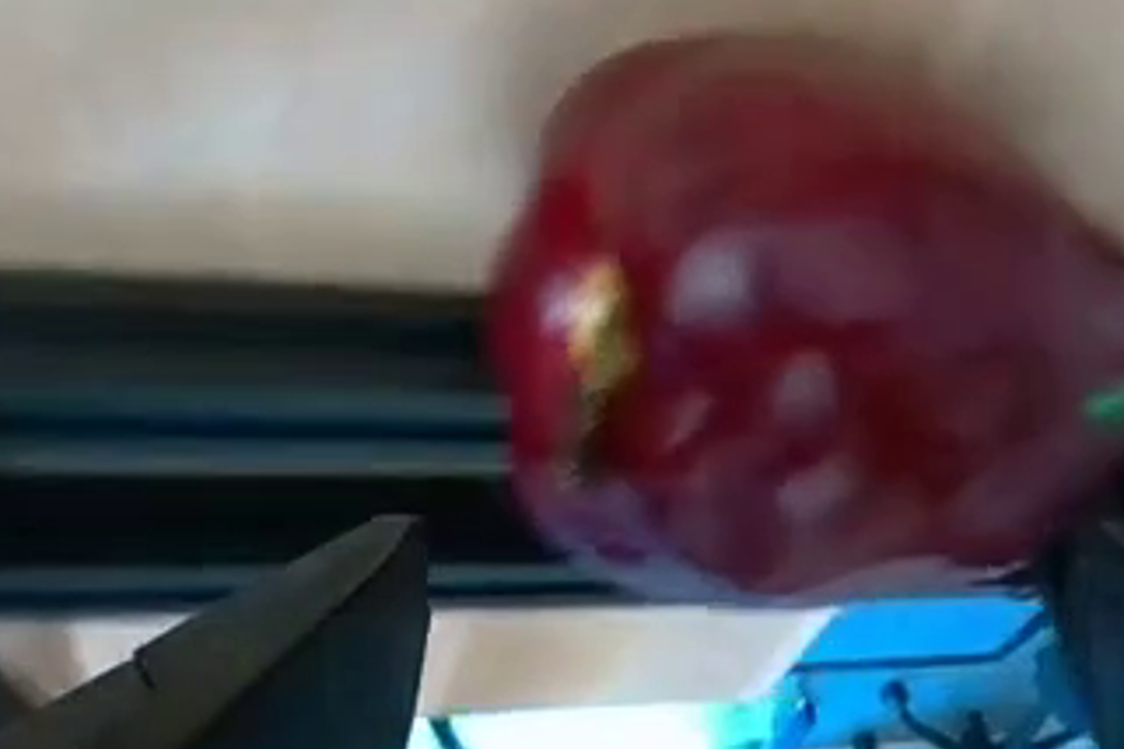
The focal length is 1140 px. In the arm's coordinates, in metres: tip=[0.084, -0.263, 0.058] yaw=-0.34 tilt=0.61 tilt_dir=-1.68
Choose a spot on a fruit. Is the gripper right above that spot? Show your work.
Fruit: pixel (810, 369)
Spot straight below the gripper: (716, 372)
Offset right in the picture ≈ 0.011 m
Offset up in the picture ≈ 0.000 m
Picture right, in the arm's axes = (cos(yaw), sin(yaw)) = (cos(-0.34), sin(-0.34)) = (0.943, -0.333)
Picture up, in the arm's axes = (-sin(yaw), cos(yaw)) = (0.333, 0.943)
Move = offset right * picture right + offset up * picture up = 0.011 * (0.943, -0.333) + 0.000 * (0.333, 0.943) = (0.010, -0.004) m
New position = tip + move = (0.084, -0.263) + (0.010, -0.004) = (0.094, -0.267) m
Length of the move = sqrt(0.010^2 + (-0.004)^2) = 0.011 m
Lined up (within 0.02 m)? 0.011 < 0.02, so yes
